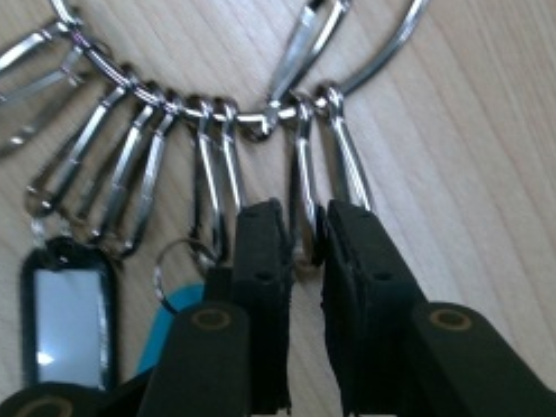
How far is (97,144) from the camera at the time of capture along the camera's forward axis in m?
0.11

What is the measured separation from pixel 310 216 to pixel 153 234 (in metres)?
0.04

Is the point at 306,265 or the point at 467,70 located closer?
the point at 306,265

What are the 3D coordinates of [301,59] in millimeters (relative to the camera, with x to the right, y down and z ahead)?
(5, -34, 113)

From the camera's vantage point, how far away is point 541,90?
121 mm

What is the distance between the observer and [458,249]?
123 millimetres

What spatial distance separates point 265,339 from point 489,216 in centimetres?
7.5

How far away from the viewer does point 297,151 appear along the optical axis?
114 millimetres

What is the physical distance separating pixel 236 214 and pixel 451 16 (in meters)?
0.07

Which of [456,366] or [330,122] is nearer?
[456,366]

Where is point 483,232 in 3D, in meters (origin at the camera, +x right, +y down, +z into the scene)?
(0.051, 0.006, 0.123)

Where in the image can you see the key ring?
(236, 10)

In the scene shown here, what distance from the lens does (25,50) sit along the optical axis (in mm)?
103

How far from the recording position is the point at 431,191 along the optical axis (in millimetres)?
120

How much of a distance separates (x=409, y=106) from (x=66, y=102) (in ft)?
0.26

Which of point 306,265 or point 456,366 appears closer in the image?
point 456,366

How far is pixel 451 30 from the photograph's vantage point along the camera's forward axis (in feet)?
0.38

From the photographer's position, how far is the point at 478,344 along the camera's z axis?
66 millimetres
